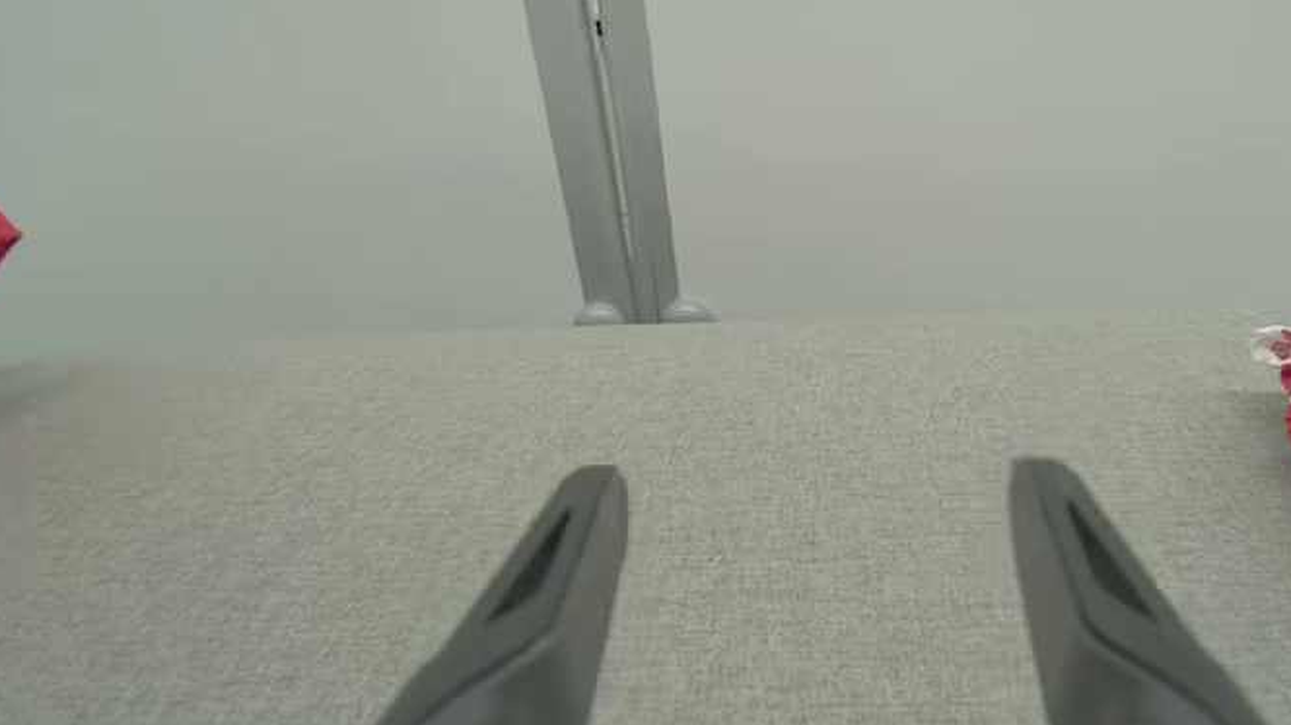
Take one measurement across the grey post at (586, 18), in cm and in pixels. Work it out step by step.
Real size ~ 8.0 cm
Edges: (529, 27), (647, 9)
Apparent size = sqrt((647 - 529)**2 + (27 - 9)**2) = 119 px
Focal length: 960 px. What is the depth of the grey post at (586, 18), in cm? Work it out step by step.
Distance = focal length * real size / apparent size = 960 * 8.0 / 119 = 64.5 cm
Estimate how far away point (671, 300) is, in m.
0.740
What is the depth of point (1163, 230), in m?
0.687
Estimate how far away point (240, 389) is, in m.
0.391
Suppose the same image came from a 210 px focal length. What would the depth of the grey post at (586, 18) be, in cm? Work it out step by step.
Distance = focal length * real size / apparent size = 210 * 8.0 / 119 = 14.1 cm
